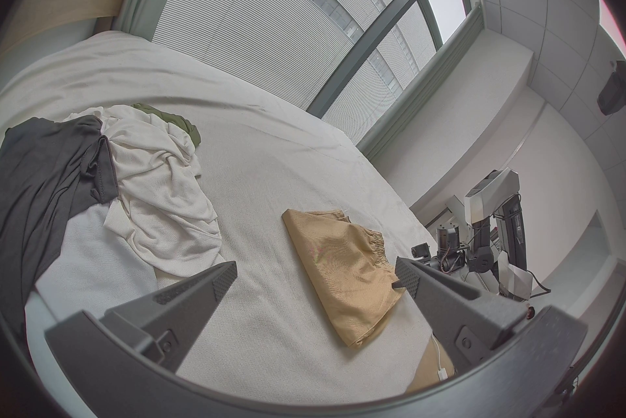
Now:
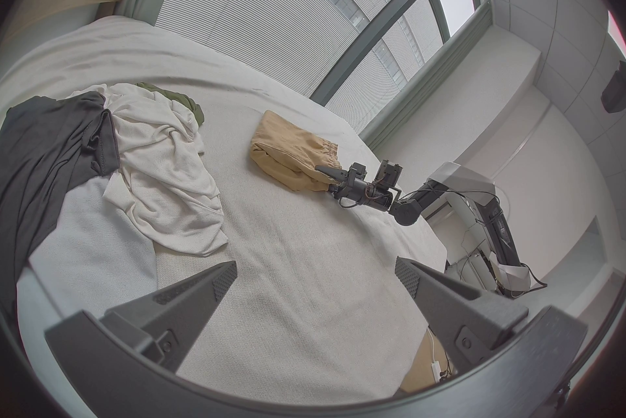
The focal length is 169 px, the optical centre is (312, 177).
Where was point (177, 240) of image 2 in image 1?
[177, 265]
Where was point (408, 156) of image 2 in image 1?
[407, 164]
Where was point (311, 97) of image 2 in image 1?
[308, 109]
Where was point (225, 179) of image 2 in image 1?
[222, 201]
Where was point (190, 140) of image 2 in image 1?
[186, 164]
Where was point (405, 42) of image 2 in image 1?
[399, 50]
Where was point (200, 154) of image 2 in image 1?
[197, 177]
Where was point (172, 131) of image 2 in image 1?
[168, 157]
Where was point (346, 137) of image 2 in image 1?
[343, 149]
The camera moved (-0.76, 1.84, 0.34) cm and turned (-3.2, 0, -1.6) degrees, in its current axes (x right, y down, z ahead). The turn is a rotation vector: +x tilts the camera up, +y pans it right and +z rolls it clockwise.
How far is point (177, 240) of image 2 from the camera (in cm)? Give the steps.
Same point in image 1: (177, 265)
Lens distortion: too large to triangulate
Estimated depth ≈ 15.4 cm
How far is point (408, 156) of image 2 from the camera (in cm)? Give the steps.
Same point in image 1: (407, 164)
Lens distortion: too large to triangulate
Estimated depth ≈ 187.3 cm
